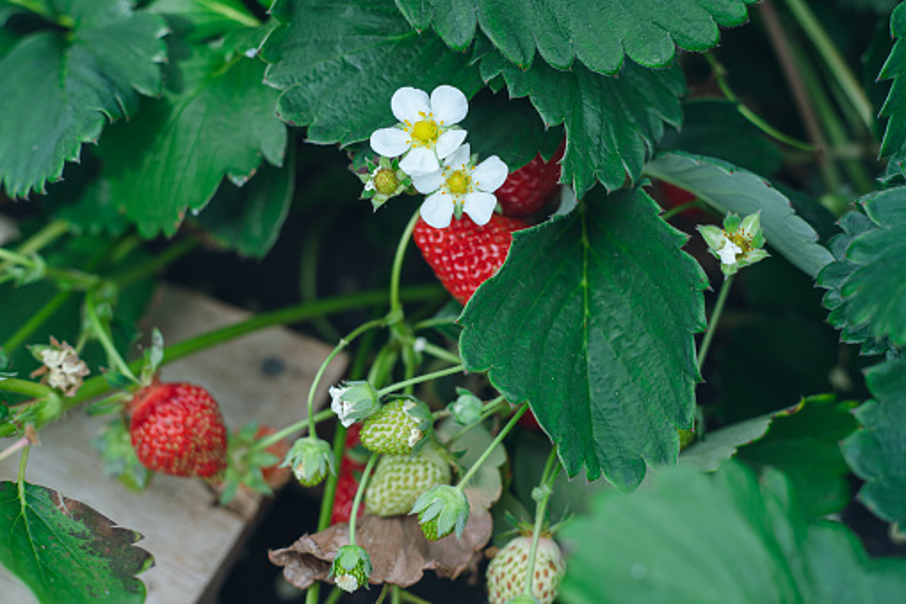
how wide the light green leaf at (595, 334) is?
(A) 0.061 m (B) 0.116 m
(A) 0.061 m
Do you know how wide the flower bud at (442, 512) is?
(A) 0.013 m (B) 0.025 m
(A) 0.013 m
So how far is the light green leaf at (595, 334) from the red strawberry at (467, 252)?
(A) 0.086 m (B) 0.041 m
(B) 0.041 m
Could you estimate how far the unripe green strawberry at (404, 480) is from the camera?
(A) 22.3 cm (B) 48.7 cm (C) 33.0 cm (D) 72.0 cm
(C) 33.0 cm
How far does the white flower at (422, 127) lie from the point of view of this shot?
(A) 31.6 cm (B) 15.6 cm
(A) 31.6 cm
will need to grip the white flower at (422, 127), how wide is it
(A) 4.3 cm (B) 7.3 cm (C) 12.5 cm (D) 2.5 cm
(D) 2.5 cm
